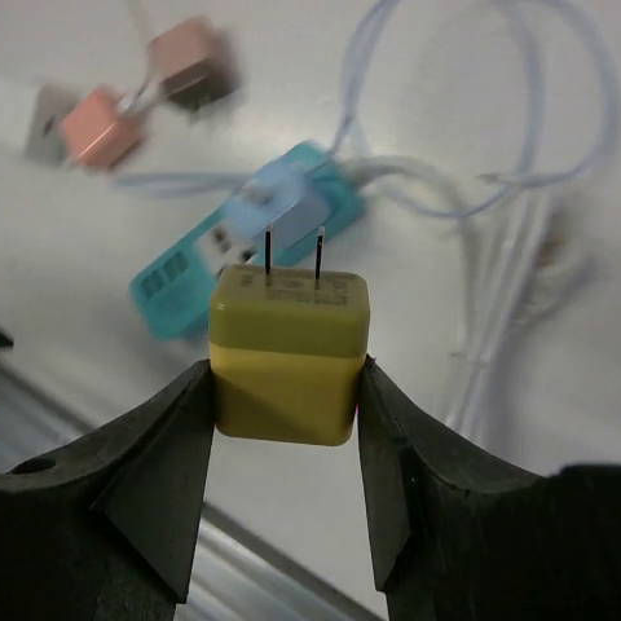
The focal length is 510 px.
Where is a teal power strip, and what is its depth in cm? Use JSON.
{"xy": [171, 291], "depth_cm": 32.6}
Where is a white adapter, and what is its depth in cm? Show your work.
Position in the image: (22, 110)
Opposite edges: (17, 153), (33, 82)
Size in the image = √((33 − 17)² + (153 − 82)²) = 73 px
Actual size ≈ 5.3 cm
Distance from the camera = focal length × actual size / size in the image = 510 × 5.3 / 73 = 37.0 cm
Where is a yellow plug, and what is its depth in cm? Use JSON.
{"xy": [289, 329], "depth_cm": 12.7}
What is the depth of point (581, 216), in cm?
26.4
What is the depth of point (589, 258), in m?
0.263
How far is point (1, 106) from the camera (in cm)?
37.8
